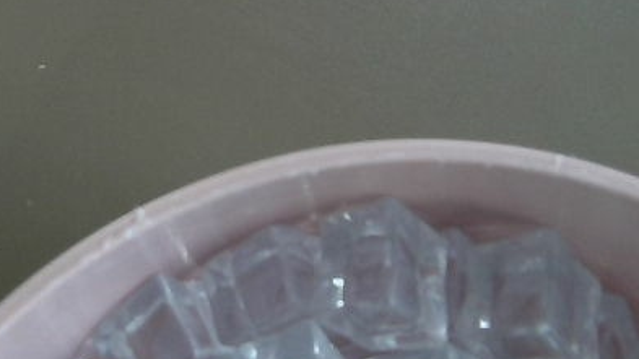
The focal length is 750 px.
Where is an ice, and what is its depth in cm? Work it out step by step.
Location: (387, 259)
Opposite edges: (335, 278), (444, 270)
Size in pixels = sqrt((444 - 335)^2 + (278 - 270)^2) = 109 px
Real size: about 2.2 cm
Distance = focal length * real size / size in pixels = 750 * 2.2 / 109 = 15.1 cm
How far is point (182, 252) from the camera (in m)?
0.152
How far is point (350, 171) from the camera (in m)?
0.124
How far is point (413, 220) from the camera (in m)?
0.151
